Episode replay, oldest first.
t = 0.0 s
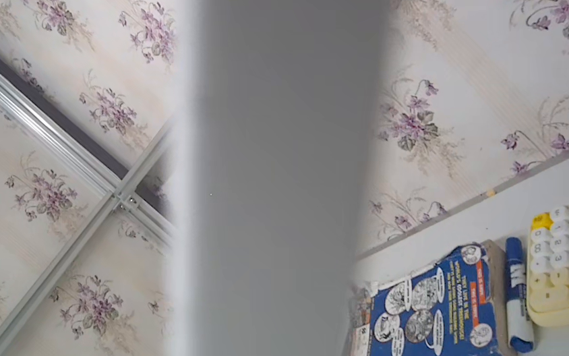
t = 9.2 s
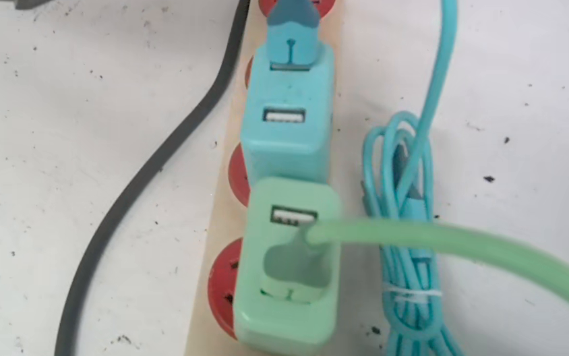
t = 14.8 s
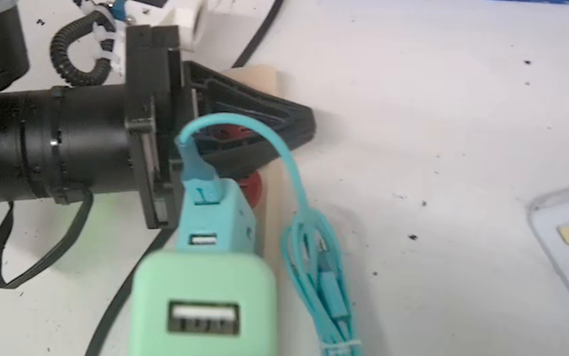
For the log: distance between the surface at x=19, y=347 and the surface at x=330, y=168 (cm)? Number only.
22.3
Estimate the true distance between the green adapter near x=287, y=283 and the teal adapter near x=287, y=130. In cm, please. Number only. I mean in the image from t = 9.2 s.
3.9
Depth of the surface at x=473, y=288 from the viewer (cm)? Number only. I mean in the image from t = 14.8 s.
24.9
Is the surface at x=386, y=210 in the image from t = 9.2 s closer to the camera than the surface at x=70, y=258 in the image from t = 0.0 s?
Yep
